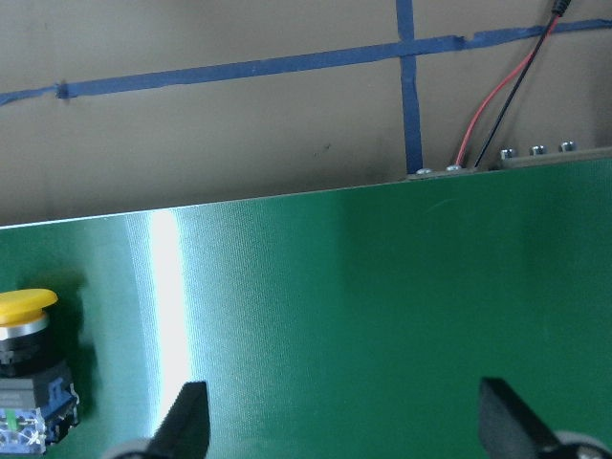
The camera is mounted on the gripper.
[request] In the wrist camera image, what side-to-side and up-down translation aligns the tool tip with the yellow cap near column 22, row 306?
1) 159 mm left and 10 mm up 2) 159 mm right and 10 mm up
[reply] 1
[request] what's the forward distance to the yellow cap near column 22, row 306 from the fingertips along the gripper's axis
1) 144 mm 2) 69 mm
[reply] 2
